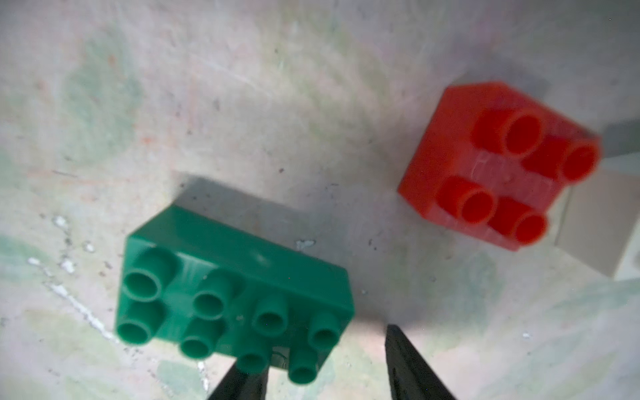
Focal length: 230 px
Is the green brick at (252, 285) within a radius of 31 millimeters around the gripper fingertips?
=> no
